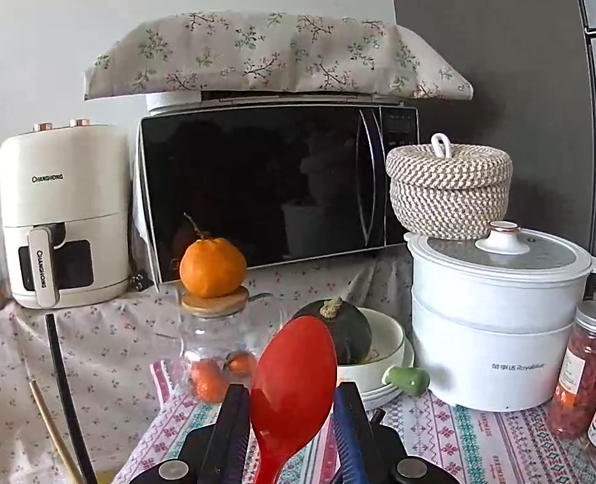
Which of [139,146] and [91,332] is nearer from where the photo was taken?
[139,146]

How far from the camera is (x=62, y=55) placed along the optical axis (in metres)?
0.686

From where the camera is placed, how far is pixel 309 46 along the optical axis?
531 millimetres

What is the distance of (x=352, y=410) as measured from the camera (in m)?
0.102

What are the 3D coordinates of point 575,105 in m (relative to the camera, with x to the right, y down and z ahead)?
(0.440, -0.237, 0.493)

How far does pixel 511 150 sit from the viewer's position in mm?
646

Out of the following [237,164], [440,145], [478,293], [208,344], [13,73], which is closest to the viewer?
[478,293]

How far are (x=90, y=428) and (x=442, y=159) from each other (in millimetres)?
688

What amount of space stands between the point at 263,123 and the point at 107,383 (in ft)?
1.599

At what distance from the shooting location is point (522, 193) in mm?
637

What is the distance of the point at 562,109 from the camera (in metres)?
0.519

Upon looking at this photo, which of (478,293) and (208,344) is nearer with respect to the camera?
(478,293)

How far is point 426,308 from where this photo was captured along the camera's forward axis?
423 mm

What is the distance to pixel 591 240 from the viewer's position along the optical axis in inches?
19.81

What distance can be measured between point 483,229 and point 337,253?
0.256 m

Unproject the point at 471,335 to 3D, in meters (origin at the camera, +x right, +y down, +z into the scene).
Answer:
(0.180, 0.093, 0.371)

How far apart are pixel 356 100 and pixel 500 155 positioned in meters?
0.251

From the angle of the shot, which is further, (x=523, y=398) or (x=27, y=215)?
(x=27, y=215)

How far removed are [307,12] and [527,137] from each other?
577mm

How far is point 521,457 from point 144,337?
0.556m

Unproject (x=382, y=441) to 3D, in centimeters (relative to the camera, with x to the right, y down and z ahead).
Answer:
(2.1, 4.9, 8.7)

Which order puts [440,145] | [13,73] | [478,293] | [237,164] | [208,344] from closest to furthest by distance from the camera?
[478,293] < [208,344] < [440,145] < [237,164] < [13,73]

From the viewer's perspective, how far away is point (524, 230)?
0.501 m
